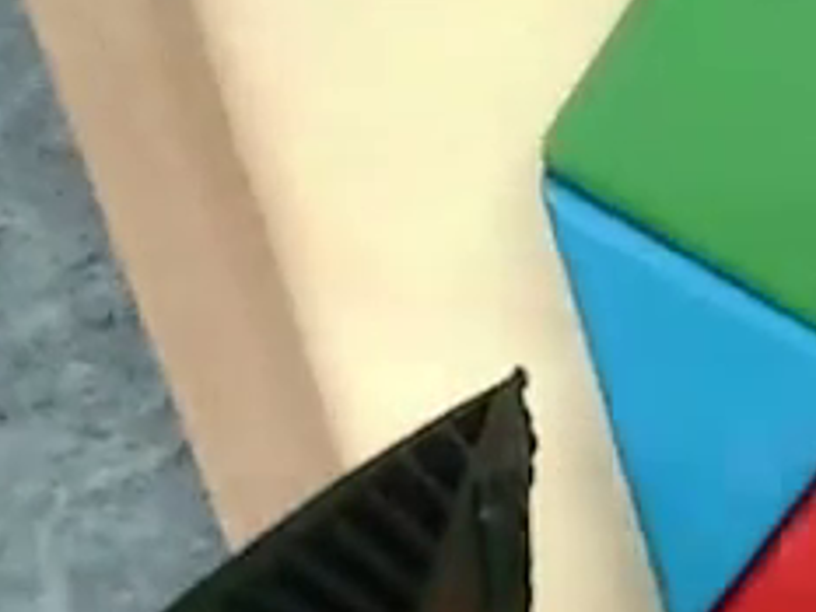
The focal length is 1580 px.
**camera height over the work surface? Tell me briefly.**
The camera is at 12.9 centimeters.

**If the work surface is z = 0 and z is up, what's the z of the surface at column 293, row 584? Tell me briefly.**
Its height is 4.4 centimeters.

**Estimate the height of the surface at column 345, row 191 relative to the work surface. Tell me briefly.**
It's 0.0 centimeters up.

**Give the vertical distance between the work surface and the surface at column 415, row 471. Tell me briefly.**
Its height is 3.0 centimeters.

